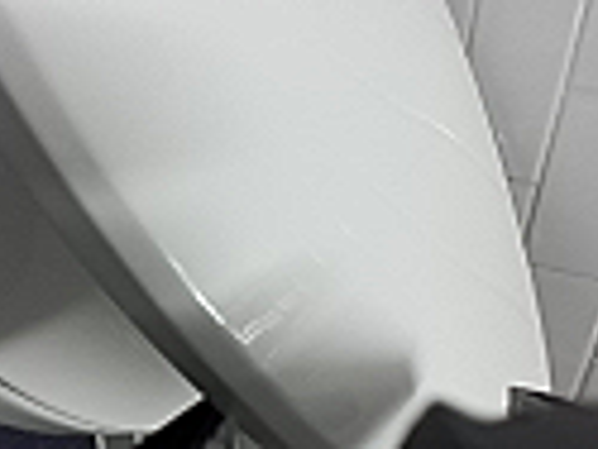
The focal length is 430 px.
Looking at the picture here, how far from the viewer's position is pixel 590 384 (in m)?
0.39

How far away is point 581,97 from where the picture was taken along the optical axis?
333 mm

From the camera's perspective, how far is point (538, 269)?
1.254ft

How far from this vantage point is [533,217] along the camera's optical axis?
0.37m

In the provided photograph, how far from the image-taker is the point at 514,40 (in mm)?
343

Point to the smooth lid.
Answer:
[289,155]

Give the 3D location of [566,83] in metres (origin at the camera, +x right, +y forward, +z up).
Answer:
(0.205, 0.334, 0.108)

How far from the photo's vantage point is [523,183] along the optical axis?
0.37 metres

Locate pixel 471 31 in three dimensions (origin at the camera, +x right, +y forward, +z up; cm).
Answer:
(14.0, 35.5, 15.8)

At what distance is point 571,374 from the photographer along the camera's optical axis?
39.5 centimetres

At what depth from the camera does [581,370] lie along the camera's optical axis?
390 millimetres
